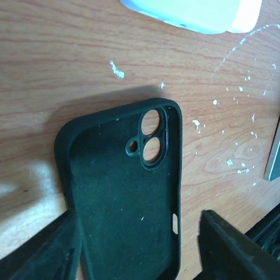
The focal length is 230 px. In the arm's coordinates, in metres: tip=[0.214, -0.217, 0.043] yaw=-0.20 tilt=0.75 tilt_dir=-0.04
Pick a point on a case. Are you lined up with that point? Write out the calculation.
Case: at (121, 192)
Where the gripper would land if it went straight down: (97, 193)
Offset right in the picture ~ 0.016 m
Offset up in the picture ~ -0.006 m
Picture right, in the arm's axes = (cos(yaw), sin(yaw)) = (cos(-0.20), sin(-0.20)) = (0.980, -0.199)
Picture up, in the arm's axes = (-sin(yaw), cos(yaw)) = (0.199, 0.980)
Move = offset right * picture right + offset up * picture up = 0.016 * (0.980, -0.199) + (-0.006) * (0.199, 0.980) = (0.014, -0.009) m
New position = tip + move = (0.214, -0.217) + (0.014, -0.009) = (0.228, -0.226) m
Distance to move = sqrt(0.014**2 + (-0.009)**2) = 0.017 m
Lined up (within 0.02 m)? 0.017 < 0.02, so yes
